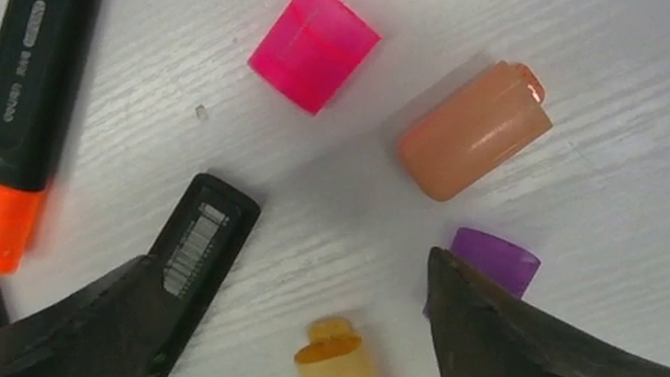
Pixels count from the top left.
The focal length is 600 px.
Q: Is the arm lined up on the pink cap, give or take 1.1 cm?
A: no
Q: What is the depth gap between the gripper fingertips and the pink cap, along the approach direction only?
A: 5.9 cm
